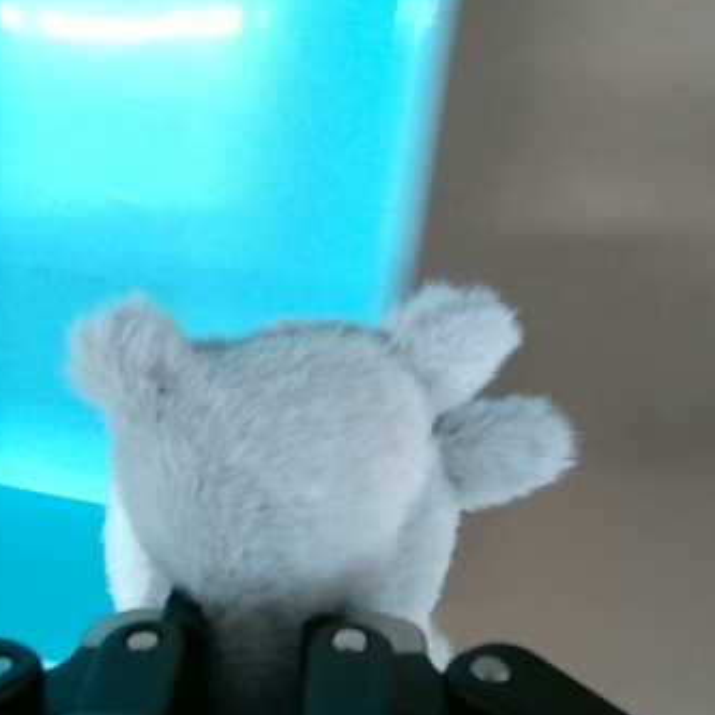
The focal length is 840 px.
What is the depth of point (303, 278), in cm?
35.8
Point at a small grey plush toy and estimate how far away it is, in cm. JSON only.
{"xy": [293, 471], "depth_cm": 13.1}
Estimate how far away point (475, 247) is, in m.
0.34
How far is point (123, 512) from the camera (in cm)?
14.1
